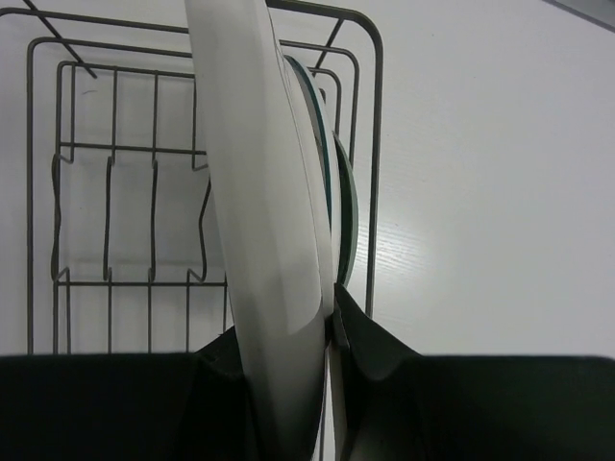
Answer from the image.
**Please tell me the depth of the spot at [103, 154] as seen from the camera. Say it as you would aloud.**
twelve inches

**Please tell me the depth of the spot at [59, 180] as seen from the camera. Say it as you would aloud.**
twelve inches

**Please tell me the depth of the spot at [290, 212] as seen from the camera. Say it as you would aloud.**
three inches

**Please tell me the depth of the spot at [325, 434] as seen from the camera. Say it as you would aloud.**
fourteen inches

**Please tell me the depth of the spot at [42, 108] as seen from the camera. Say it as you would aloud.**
twelve inches

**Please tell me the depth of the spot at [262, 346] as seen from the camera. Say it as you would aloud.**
three inches

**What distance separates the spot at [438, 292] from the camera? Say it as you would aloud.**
fifteen inches

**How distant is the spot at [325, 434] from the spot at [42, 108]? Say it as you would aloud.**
fifteen inches

